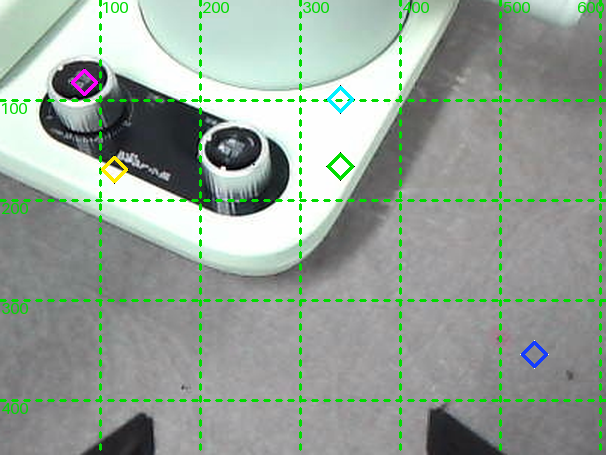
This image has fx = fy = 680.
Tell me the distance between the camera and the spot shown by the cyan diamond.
Approximately 36 cm.

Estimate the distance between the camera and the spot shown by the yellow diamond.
Roughly 33 cm from the viewpoint.

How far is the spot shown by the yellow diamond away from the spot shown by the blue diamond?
About 23 cm apart.

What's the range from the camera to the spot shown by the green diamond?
Close to 34 cm.

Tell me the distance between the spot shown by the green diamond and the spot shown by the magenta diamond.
Roughly 13 cm in a straight line.

